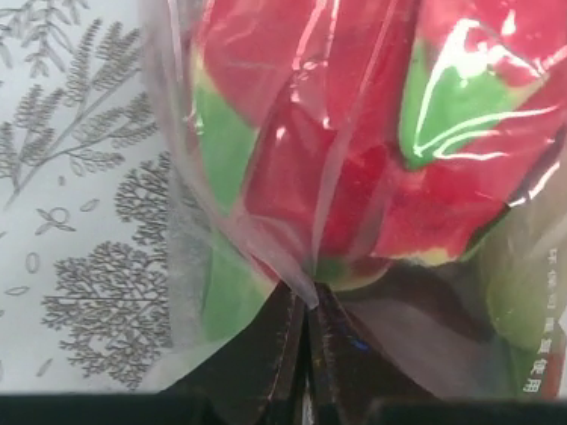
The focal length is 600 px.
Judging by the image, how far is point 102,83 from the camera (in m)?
0.19

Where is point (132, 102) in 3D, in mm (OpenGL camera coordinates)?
(-48, 35, -192)

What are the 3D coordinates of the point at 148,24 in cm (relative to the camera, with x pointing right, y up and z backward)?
(-4.1, 5.7, -18.4)

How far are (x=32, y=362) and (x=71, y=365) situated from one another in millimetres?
14

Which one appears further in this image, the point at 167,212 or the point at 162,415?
the point at 167,212

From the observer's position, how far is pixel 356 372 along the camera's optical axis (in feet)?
0.28

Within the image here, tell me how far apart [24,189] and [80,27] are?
0.184ft

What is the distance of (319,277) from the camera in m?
0.14

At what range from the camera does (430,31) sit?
126 mm

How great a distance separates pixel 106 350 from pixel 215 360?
0.14 m

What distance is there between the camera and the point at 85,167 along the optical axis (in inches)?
7.78

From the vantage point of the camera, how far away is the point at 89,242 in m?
0.21

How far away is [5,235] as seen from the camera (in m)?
0.20

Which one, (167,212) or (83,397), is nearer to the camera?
(83,397)

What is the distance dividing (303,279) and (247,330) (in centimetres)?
3.4

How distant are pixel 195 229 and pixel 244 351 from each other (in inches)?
4.54

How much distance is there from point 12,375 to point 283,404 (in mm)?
181

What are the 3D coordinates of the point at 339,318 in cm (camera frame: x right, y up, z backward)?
(1.1, -2.0, -11.2)

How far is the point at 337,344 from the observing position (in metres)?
0.10

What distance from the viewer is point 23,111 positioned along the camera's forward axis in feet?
0.62
